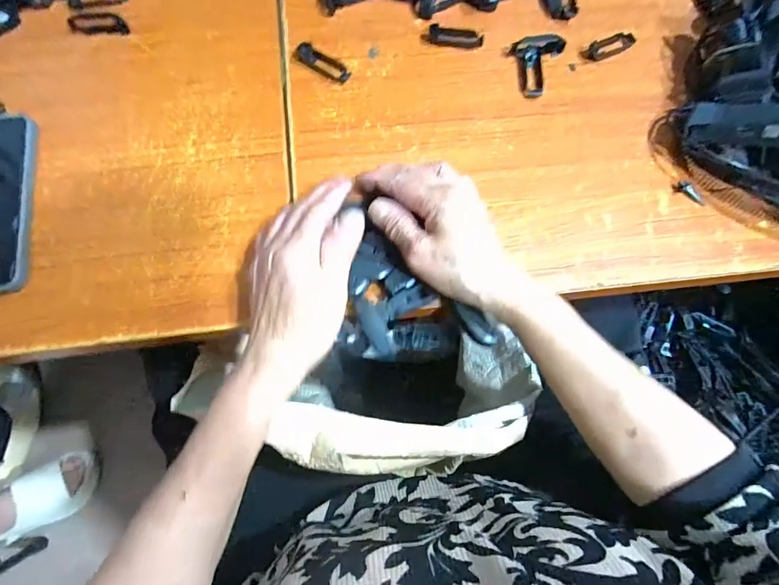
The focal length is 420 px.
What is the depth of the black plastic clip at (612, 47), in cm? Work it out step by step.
Opposite edges: (582, 56), (635, 38)
Physical span ~ 5.7 cm
Apparent span = sqrt((635 - 582)**2 + (56 - 38)**2) = 56 px
Depth = focal length * physical span / apparent span = 420 * 5.7 / 56 = 42.8 cm
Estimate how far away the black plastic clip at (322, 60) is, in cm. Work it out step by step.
Opposite edges: (296, 47), (349, 79)
Physical span ~ 5.9 cm
Apparent span = sqrt((349 - 296)**2 + (79 - 47)**2) = 62 px
Depth = focal length * physical span / apparent span = 420 * 5.9 / 62 = 40.0 cm
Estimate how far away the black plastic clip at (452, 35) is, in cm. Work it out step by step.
Opposite edges: (424, 33), (483, 43)
Physical span ~ 6.0 cm
Apparent span = sqrt((483 - 424)**2 + (43 - 33)**2) = 60 px
Depth = focal length * physical span / apparent span = 420 * 6.0 / 60 = 42.0 cm
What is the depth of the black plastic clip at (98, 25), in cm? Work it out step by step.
Opposite edges: (67, 23), (127, 23)
Physical span ~ 5.9 cm
Apparent span = 127 - 67 = 60 px
Depth = focal length * physical span / apparent span = 420 * 5.9 / 60 = 41.3 cm
